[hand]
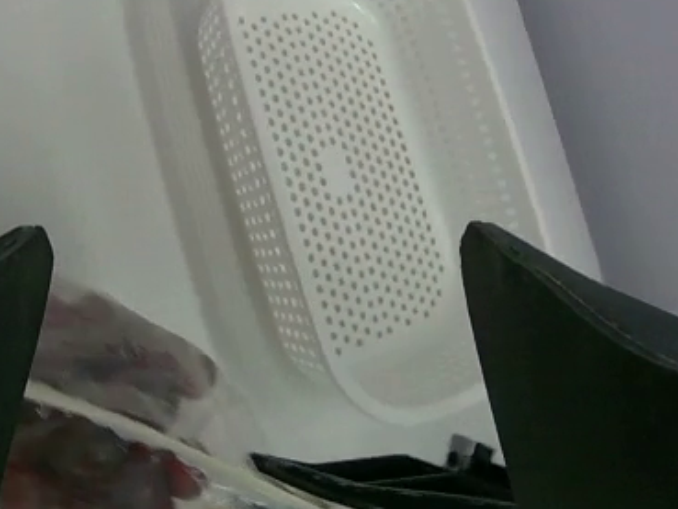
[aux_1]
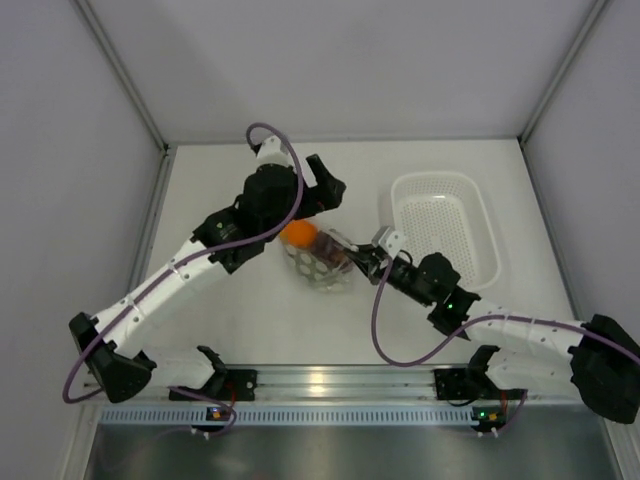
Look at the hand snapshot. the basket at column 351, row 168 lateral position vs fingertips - Right: 3.1 inches.
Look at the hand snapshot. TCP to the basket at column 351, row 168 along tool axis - 11.1 inches.
